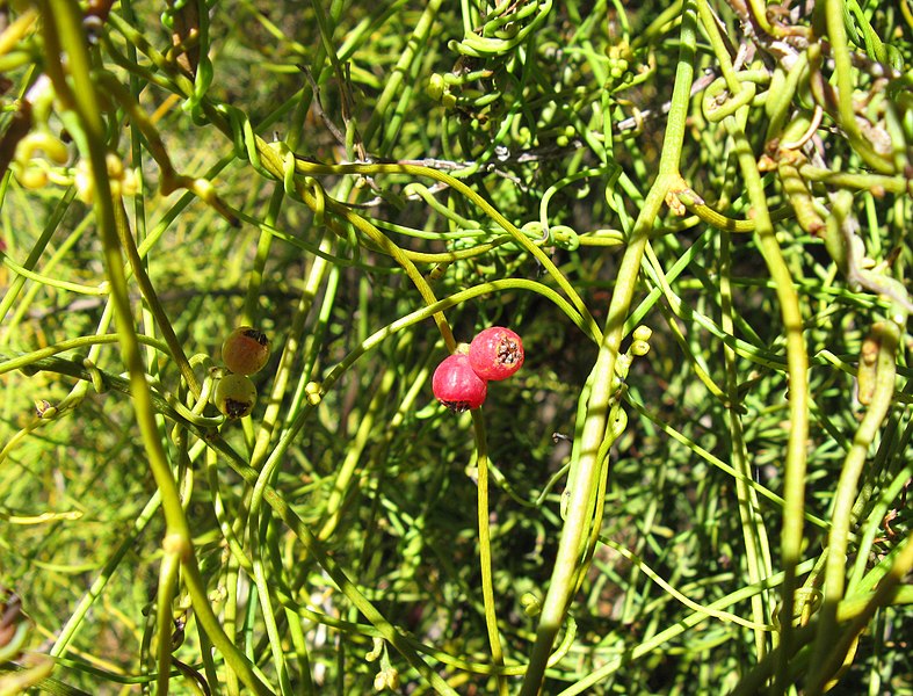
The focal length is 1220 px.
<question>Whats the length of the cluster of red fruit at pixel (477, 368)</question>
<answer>12 millimeters</answer>
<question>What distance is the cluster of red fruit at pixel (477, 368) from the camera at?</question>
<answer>144 millimeters</answer>
